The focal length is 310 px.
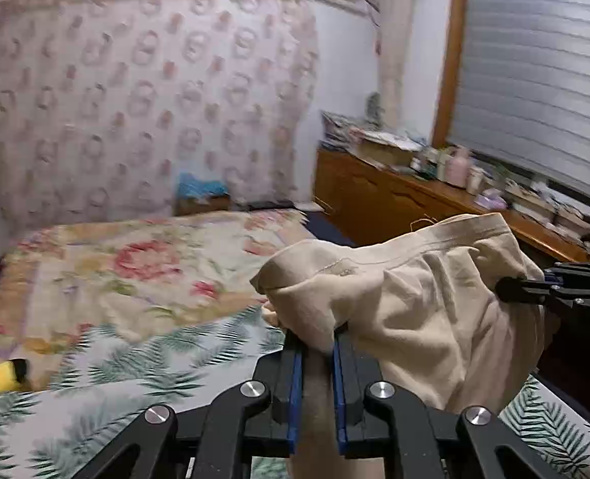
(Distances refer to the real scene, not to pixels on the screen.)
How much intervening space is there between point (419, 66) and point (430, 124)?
44.2cm

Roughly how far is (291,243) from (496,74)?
5.144 ft

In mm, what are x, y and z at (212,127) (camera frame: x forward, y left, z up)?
(1847, 527, 705)

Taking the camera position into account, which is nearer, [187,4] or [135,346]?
[135,346]

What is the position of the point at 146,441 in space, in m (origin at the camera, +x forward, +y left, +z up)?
(0.054, 0.034, -0.044)

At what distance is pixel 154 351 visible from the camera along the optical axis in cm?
61.0

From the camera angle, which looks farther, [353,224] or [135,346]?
[353,224]

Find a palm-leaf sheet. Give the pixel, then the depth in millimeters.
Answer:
[124,367], 505 millimeters

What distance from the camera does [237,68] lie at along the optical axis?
5.725 feet

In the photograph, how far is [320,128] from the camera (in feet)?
7.182

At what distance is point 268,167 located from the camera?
2122mm

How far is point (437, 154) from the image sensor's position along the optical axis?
1757 millimetres

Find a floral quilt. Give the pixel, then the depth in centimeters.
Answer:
(134, 268), 93.9 centimeters

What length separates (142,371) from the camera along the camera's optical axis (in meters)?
0.508

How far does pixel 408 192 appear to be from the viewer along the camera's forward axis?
160.7 cm

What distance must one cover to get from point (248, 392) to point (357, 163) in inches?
77.04

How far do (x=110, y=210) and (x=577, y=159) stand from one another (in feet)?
8.738

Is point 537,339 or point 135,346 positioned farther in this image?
point 135,346

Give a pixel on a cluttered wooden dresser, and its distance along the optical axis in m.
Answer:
(402, 196), 1.637 m

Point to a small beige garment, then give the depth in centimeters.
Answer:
(417, 308), 12.7 centimeters

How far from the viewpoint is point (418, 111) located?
1.900 m
